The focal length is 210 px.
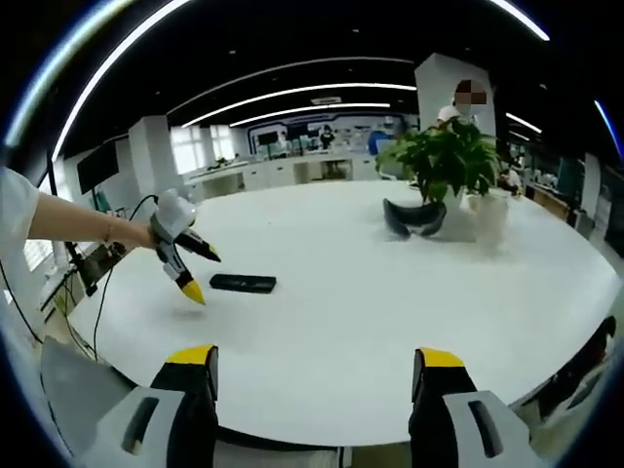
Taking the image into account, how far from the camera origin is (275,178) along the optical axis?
253.1cm

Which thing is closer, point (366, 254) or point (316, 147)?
point (366, 254)

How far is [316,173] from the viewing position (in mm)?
3897

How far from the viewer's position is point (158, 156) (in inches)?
99.88

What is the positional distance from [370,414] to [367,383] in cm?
4.2

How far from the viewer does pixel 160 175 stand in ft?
8.656

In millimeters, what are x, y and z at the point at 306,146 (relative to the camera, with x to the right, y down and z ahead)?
(-150, -2406, 4381)

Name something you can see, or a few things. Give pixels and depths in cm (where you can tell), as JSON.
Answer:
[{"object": "pale jar", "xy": [489, 219]}, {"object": "remote control", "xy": [243, 283], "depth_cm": 38.4}, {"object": "green plant", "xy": [444, 161], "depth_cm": 38.7}]

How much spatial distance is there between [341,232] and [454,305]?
1.148 ft

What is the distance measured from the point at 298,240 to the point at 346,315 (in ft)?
0.928

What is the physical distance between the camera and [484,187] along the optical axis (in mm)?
383

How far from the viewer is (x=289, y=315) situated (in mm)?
321

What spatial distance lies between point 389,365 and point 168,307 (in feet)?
1.397

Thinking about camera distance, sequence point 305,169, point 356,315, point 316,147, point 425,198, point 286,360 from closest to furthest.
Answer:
point 286,360, point 356,315, point 425,198, point 305,169, point 316,147

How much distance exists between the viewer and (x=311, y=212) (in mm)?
724

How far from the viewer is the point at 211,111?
3362 mm

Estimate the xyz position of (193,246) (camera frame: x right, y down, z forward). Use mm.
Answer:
(-239, -7, 363)

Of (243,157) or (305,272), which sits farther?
(243,157)
